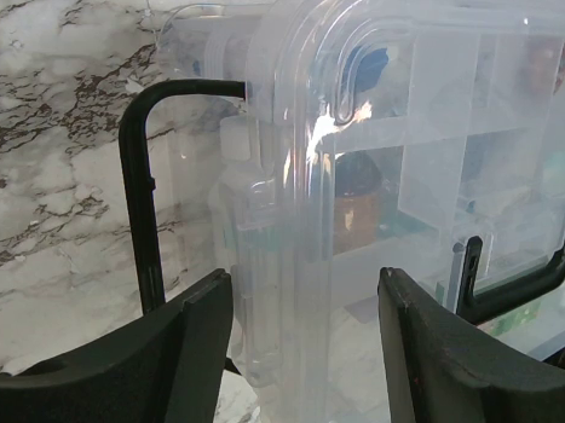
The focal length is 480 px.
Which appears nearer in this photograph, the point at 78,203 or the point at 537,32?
the point at 537,32

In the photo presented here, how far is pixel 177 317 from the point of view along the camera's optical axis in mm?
102

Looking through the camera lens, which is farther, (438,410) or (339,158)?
(339,158)

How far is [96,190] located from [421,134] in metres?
0.157

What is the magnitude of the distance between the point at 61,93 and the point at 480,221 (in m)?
0.176

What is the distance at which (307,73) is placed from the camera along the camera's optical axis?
0.108 meters

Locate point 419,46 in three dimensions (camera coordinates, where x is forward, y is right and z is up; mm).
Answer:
(121, 36, 43)

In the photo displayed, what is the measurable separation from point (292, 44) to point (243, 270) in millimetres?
62

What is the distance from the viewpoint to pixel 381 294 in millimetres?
129

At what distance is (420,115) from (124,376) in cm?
9.9

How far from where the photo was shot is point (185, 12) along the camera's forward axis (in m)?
0.219

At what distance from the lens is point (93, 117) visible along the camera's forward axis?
21.5cm

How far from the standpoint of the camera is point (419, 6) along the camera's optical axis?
0.117m

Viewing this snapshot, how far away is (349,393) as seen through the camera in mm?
154

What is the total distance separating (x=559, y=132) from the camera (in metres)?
0.171

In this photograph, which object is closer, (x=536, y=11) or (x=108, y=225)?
(x=536, y=11)

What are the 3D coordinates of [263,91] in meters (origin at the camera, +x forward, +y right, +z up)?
(0.117, -0.005, 0.029)

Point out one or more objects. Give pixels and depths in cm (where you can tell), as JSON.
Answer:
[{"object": "black clip", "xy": [142, 201]}, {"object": "kit", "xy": [456, 104], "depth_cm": 13.6}]
